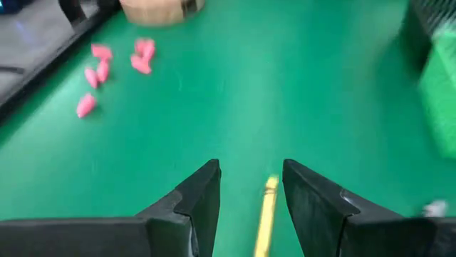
Lining my fingers up with the yellow crayon near 266,213 takes a sideways move of 1.8cm right.
For the fingertips to be even with the yellow crayon near 266,213, the arm must advance 4.9cm.
